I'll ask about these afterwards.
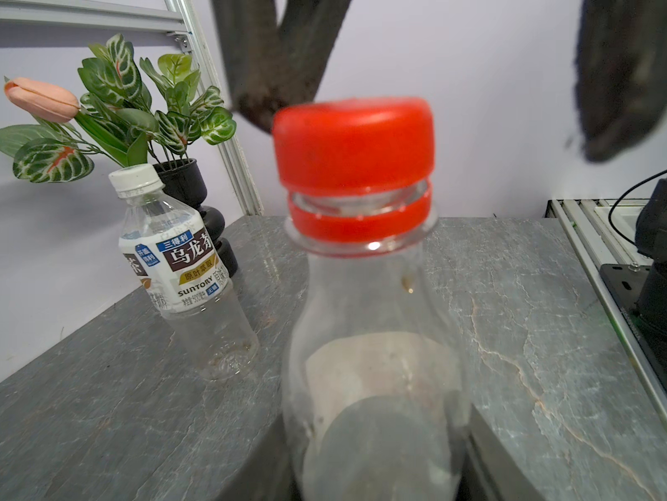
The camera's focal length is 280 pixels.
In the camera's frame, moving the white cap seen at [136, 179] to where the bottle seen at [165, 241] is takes 1.6 cm right, 4.4 cm down and 0.8 cm forward.
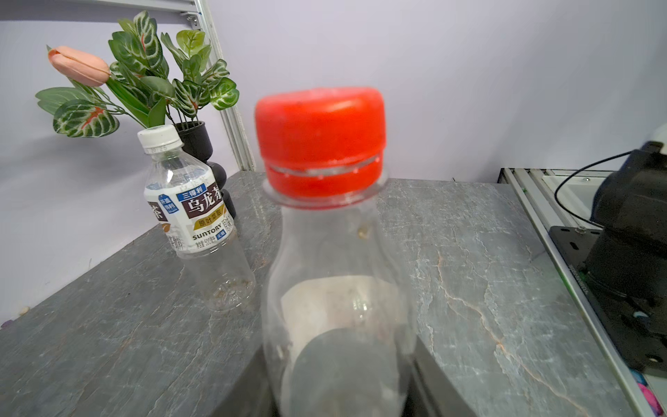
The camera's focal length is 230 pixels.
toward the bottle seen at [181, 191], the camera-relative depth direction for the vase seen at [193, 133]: closer
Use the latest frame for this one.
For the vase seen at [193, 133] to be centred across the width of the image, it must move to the right.
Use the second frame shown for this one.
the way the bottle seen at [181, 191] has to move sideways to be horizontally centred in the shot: right.
